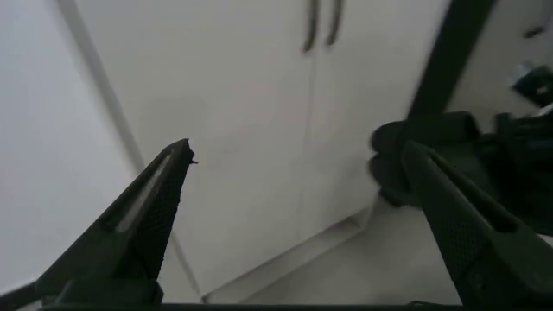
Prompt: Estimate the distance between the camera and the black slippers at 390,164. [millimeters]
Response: 356 mm.

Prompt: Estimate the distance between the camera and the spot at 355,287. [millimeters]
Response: 790 mm.

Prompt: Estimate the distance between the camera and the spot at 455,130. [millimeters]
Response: 334 mm.

